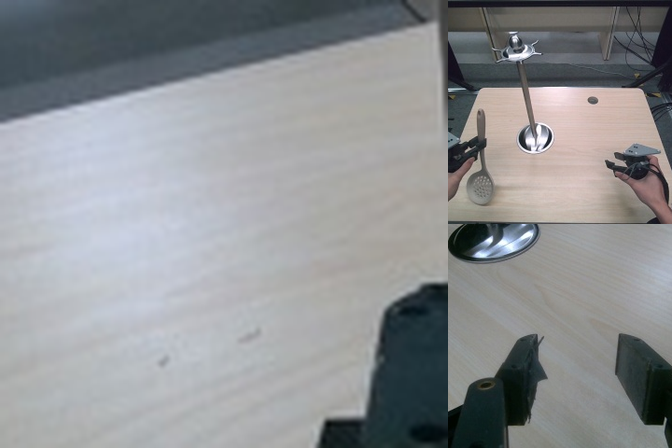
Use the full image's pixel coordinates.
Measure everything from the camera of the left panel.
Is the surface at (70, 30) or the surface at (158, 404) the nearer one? surface at (158, 404)
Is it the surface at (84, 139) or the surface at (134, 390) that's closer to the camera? surface at (134, 390)
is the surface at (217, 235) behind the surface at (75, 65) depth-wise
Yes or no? no
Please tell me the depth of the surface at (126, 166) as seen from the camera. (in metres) 0.49
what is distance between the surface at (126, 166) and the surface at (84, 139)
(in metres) 0.04
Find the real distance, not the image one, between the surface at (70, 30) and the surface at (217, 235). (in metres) 1.69
